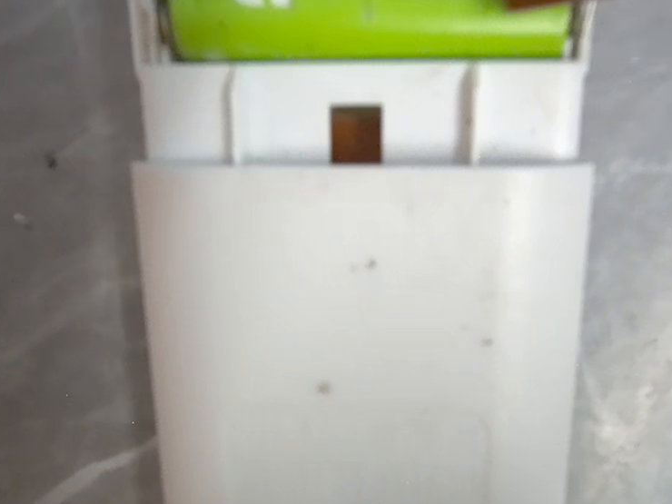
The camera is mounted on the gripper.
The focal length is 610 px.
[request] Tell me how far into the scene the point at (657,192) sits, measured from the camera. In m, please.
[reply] I'd estimate 0.079 meters.
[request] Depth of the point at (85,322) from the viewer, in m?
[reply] Around 0.096 meters.
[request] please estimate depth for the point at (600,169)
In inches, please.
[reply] Roughly 3.1 inches from the viewpoint.
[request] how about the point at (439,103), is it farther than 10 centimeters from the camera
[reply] no
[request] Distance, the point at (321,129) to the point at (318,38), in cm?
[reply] Straight line: 0.9 centimeters.
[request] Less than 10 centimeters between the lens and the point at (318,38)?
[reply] yes
